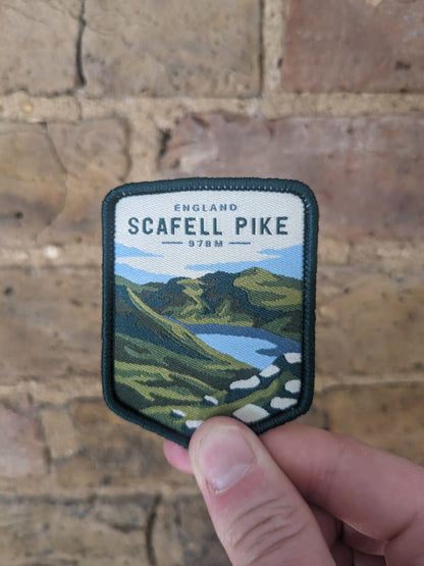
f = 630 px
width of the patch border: 6.3 centimeters
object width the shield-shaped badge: 6.1 centimeters
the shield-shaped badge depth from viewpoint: 17.9 centimeters
